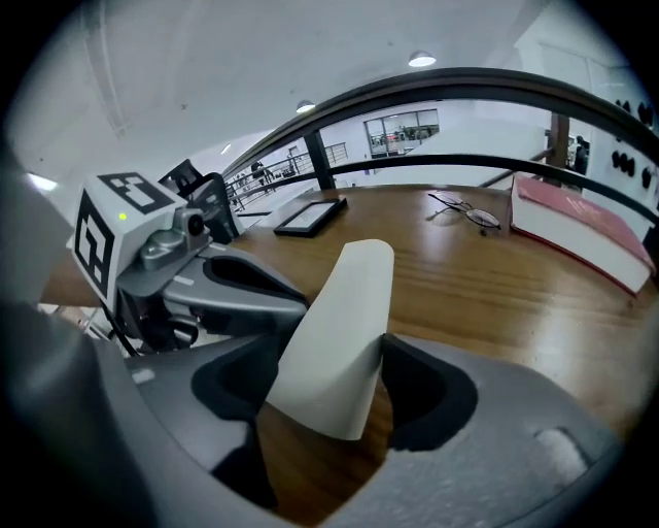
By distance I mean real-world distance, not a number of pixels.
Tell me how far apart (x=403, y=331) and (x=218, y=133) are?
4.581 metres

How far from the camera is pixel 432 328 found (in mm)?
108

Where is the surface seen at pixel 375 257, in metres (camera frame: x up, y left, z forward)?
(0.001, -0.035, 0.123)

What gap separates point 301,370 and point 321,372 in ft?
0.041

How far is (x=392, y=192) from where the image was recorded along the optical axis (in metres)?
0.343

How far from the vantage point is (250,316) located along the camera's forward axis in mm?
90

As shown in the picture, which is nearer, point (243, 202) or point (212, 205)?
point (212, 205)

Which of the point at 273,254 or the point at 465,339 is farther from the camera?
the point at 273,254

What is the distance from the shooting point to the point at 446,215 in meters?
0.217

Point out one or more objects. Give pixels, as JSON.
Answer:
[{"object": "white glasses case", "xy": [340, 330]}]

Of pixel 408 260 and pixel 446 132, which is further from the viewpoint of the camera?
pixel 446 132

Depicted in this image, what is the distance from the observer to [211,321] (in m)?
0.080

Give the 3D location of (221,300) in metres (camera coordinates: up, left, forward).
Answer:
(-0.026, 0.068, 0.083)

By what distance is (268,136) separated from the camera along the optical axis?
555 mm

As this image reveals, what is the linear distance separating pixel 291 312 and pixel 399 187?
0.395m

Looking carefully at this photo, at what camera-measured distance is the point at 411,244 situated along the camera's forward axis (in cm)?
19.1

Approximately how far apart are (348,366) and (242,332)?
73 millimetres

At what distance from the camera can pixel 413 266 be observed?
0.536 feet
